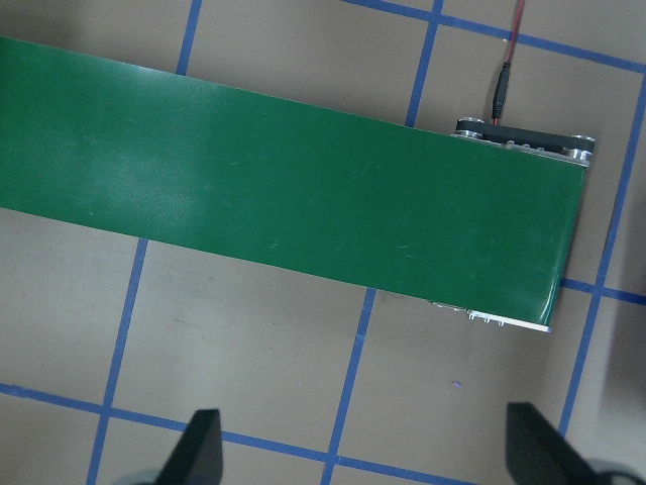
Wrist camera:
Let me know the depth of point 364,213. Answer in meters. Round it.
That's 0.42 meters.
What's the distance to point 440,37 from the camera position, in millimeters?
It's 484 millimeters away.
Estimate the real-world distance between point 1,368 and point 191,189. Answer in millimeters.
Around 294 millimeters, point to point.
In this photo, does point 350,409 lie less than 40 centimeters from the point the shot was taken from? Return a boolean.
false
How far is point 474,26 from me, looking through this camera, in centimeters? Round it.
Depth: 48 centimeters.
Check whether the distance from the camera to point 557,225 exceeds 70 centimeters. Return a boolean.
false
